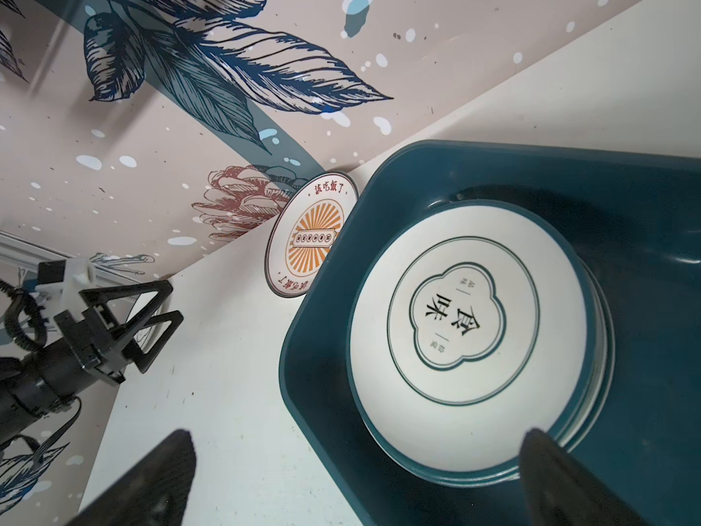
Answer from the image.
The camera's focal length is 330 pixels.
Give me the range from the camera to the point at (x=299, y=92).
A: 9.8 centimeters
B: 4.8 centimeters
C: 40.5 centimeters
D: 19.9 centimeters
Answer: C
Report the depth value at the point at (x=583, y=321).
A: 18.0 centimeters
B: 11.6 centimeters
C: 7.5 centimeters
Answer: A
What's the z-distance of the point at (x=383, y=165) from the camera?
A: 31.3 centimeters
B: 52.7 centimeters
C: 11.0 centimeters
D: 18.6 centimeters
Answer: A
Distance of the point at (x=299, y=92) relative to the point at (x=392, y=456)?
A: 37.8 centimeters
B: 4.9 centimeters
C: 9.7 centimeters
D: 19.1 centimeters
Answer: A
Check: the point at (x=163, y=402) nearer than 30 centimeters to camera?
A: No
B: Yes
Answer: A
Find the depth of the point at (x=665, y=90).
A: 14.0 centimeters
B: 24.5 centimeters
Answer: B
Let me know the depth of the point at (x=392, y=456).
A: 7.7 centimeters
B: 13.1 centimeters
C: 22.3 centimeters
Answer: C
